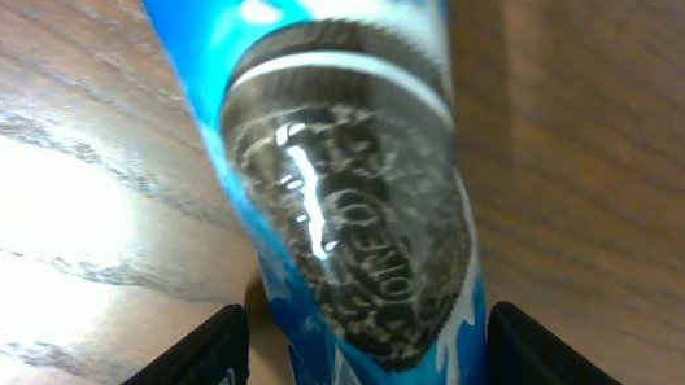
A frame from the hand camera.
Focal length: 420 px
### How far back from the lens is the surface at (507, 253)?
10.5 centimetres

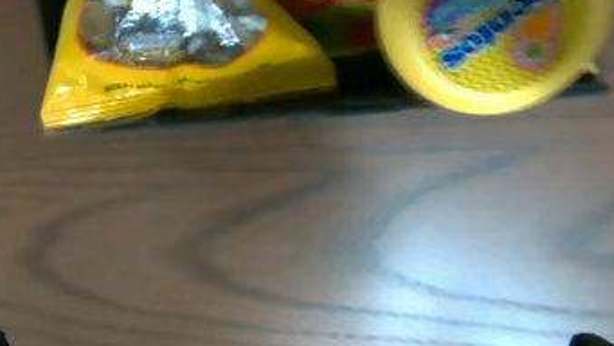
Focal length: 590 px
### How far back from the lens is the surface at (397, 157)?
27.2 centimetres

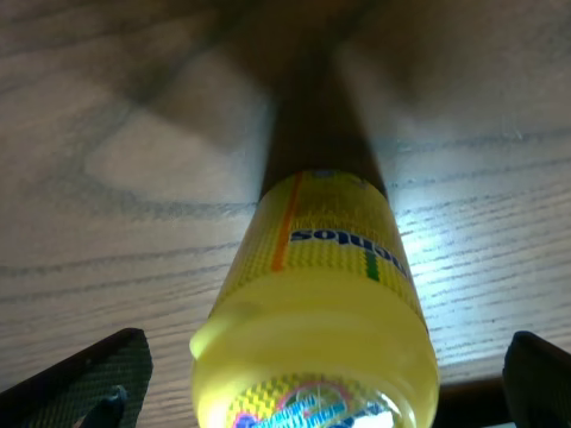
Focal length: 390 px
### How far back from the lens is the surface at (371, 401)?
7.1 centimetres

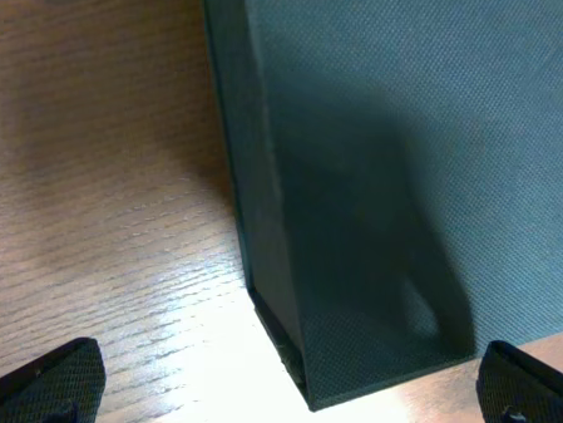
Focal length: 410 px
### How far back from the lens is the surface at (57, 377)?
7.9 centimetres

